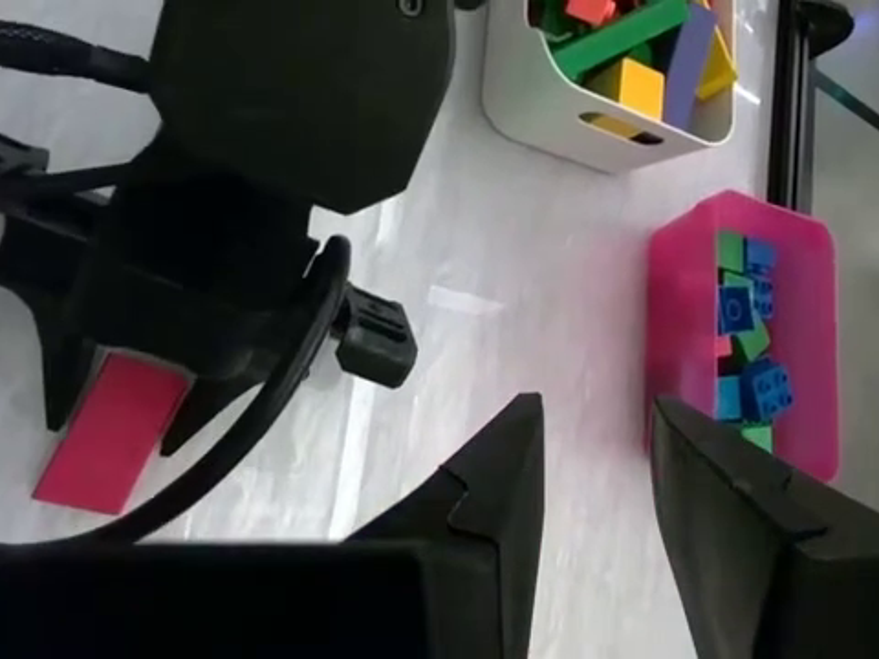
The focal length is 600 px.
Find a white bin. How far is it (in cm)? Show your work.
Location: (537, 103)
Opposite edges: (486, 56), (702, 148)
Apparent size = √((702 - 486)² + (148 - 56)²) = 235 px
Real size ≈ 13.7 cm
Depth = focal length × real size / apparent size = 600 × 13.7 / 235 = 35.0 cm
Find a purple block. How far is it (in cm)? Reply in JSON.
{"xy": [694, 35], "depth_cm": 34.0}
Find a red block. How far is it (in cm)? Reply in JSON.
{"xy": [138, 390], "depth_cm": 24.5}
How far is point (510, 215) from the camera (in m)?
0.37
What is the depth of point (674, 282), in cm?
39.2
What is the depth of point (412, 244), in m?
0.33
